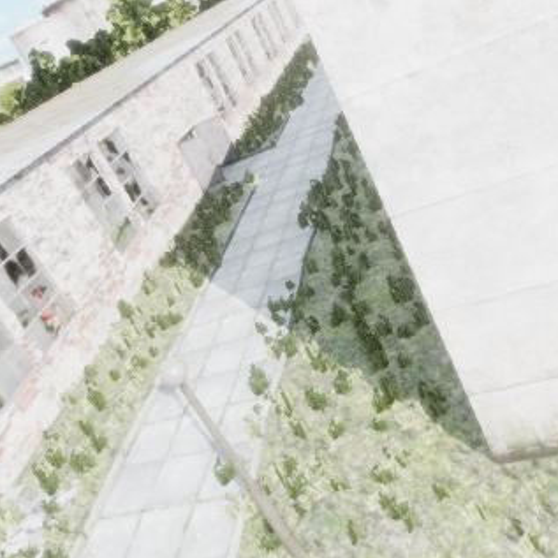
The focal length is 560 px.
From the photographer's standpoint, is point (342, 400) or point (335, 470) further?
point (342, 400)

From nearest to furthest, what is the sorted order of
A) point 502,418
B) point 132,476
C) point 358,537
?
point 502,418
point 358,537
point 132,476

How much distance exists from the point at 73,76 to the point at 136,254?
3621 centimetres

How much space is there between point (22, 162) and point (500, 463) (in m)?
13.4

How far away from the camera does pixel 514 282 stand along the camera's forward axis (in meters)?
6.10

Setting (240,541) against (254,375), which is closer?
(240,541)

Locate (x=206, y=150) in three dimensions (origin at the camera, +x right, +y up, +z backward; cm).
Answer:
(-288, 524, -2210)

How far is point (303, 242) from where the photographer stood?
15.5 meters

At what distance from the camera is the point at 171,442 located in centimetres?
1125

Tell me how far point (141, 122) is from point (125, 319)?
7838 mm

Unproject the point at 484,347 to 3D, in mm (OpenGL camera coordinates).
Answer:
(2405, -751, -6683)

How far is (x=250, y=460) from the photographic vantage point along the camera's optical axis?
9.93m

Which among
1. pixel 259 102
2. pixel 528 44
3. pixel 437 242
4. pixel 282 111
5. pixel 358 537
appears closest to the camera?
pixel 528 44

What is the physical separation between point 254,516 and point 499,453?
3.70 m

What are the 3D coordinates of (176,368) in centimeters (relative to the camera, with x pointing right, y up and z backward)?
(-112, -94, -650)

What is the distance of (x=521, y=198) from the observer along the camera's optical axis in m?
5.52

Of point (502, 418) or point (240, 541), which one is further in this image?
point (240, 541)

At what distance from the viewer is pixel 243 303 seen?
1415 cm

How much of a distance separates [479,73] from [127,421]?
10253 mm

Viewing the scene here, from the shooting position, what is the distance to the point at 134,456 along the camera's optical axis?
11.4 m

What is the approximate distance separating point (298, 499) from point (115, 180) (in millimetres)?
12520

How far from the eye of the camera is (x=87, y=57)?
48843 mm

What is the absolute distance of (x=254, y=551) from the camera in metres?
8.52
